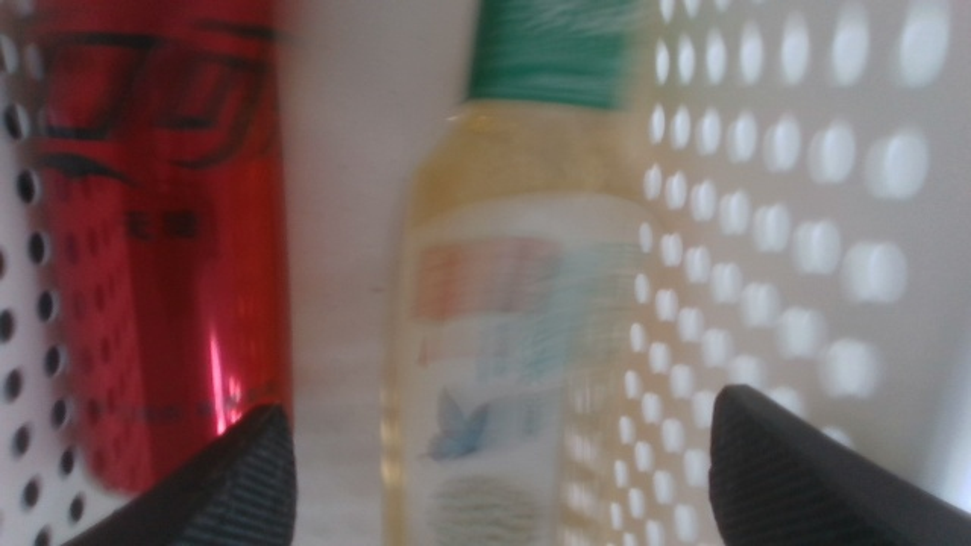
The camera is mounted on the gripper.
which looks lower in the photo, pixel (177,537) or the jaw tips Pixel (177,537).
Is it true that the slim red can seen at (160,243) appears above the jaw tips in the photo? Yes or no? Yes.
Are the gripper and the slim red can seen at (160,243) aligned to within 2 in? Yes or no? No.
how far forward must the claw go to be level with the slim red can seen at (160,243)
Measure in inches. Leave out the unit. 2.8
